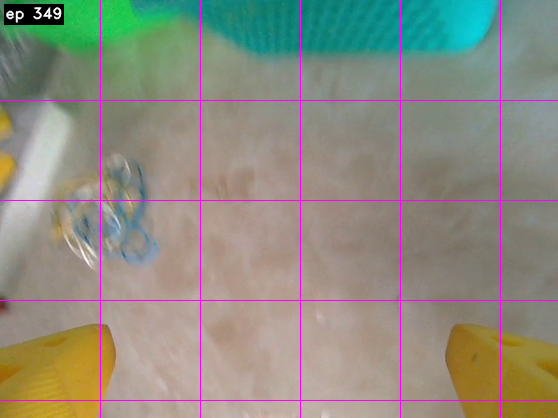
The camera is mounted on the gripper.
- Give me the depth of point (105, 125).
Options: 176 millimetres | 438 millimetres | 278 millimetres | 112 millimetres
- 438 millimetres
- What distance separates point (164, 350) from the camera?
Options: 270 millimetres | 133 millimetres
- 270 millimetres
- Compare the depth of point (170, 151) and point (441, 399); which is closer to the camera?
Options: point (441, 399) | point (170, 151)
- point (441, 399)
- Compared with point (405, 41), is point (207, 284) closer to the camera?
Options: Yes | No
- No
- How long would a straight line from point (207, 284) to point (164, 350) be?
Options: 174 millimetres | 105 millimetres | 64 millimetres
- 64 millimetres
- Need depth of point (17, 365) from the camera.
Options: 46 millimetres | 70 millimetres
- 70 millimetres
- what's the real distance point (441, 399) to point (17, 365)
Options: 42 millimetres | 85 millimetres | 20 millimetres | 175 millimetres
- 175 millimetres
